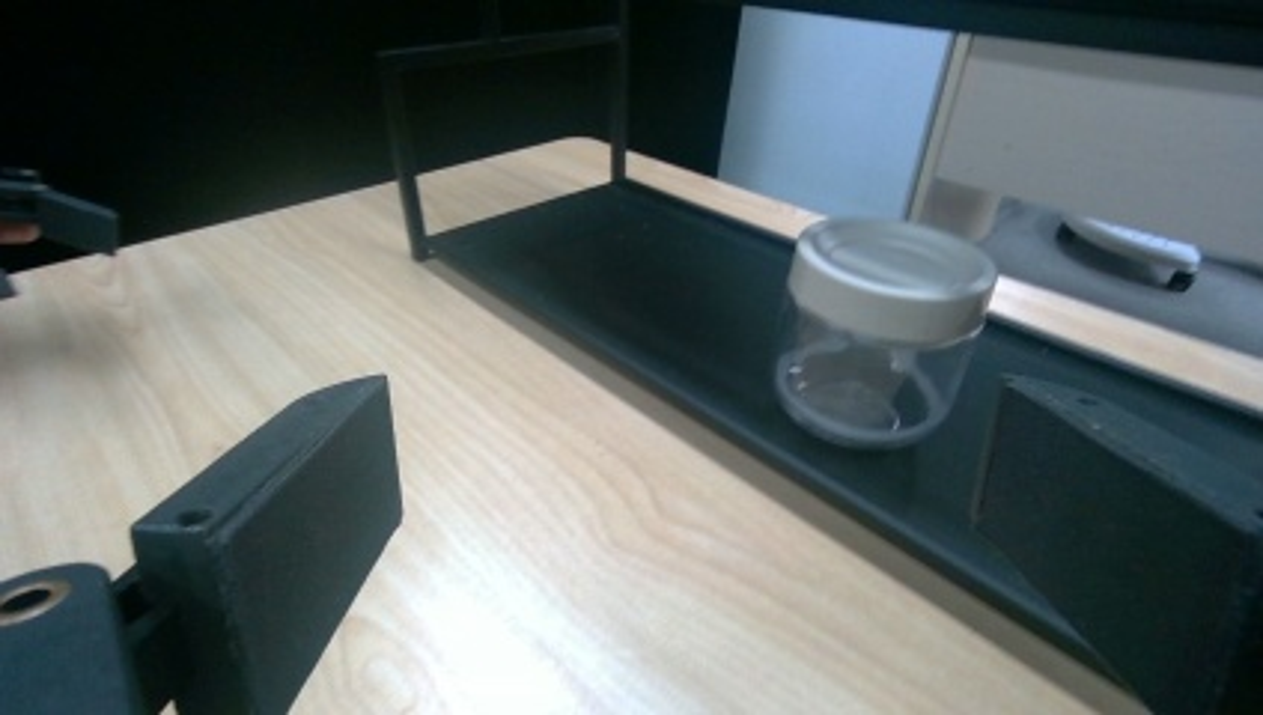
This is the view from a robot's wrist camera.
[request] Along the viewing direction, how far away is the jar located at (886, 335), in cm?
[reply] 24.3
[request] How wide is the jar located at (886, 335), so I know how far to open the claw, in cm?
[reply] 7.2
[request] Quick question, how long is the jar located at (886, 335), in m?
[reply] 0.104
